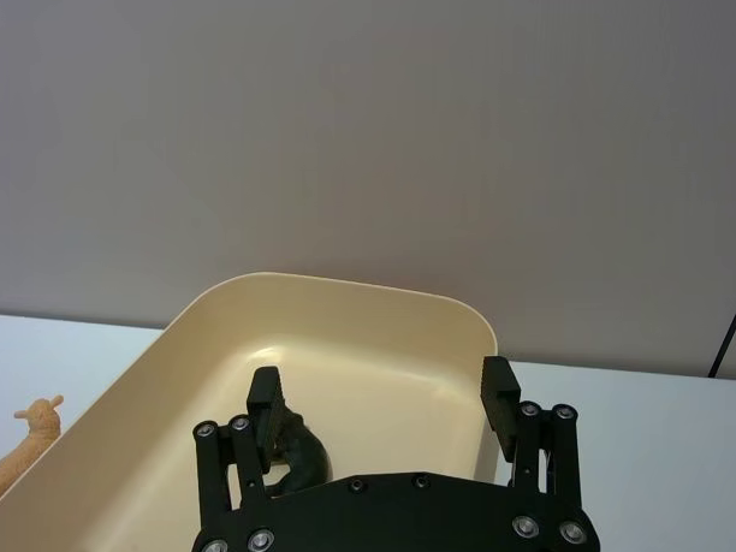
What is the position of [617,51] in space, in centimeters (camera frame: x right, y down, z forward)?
(12.4, -11.2, 23.2)

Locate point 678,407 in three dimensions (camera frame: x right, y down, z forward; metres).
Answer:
(0.228, 0.096, 0.343)

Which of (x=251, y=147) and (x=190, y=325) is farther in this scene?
(x=190, y=325)

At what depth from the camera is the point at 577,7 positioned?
22.4 centimetres

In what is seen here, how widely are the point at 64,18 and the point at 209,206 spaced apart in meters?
0.146

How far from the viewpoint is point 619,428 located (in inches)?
13.28

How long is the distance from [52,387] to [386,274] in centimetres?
34.6

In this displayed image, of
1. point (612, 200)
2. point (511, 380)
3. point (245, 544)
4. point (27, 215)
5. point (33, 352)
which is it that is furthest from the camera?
point (33, 352)

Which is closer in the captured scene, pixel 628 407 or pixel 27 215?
pixel 628 407

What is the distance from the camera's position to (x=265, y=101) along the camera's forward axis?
298 millimetres

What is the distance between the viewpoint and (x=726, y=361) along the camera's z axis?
0.344 meters

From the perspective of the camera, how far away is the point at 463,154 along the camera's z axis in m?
0.289

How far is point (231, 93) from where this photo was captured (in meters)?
0.299

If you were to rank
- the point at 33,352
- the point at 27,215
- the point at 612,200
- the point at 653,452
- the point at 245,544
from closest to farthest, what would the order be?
the point at 245,544
the point at 612,200
the point at 653,452
the point at 27,215
the point at 33,352

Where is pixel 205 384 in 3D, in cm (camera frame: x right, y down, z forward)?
(-13.8, 9.2, 40.2)

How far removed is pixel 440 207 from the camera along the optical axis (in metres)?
0.318

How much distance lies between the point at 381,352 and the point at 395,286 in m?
0.061

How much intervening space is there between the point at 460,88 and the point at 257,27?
11.9cm

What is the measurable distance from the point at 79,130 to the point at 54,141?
0.101 feet

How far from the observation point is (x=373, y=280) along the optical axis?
38.1 centimetres

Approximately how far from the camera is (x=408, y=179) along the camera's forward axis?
1.018 ft

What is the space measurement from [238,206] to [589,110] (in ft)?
0.808

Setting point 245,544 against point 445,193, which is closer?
point 245,544
